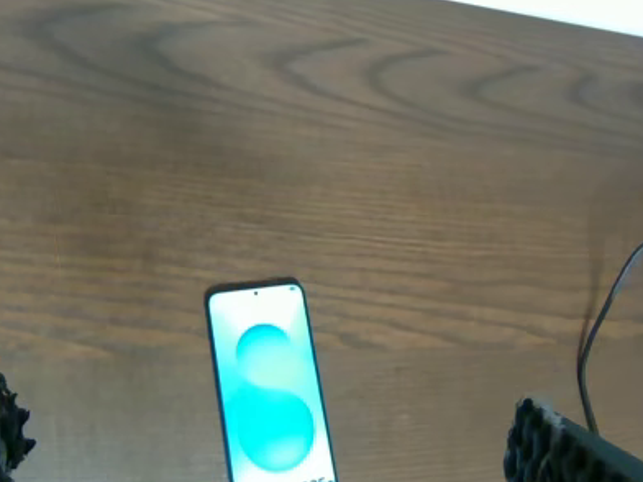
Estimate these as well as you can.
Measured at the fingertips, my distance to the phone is 28.9 cm.
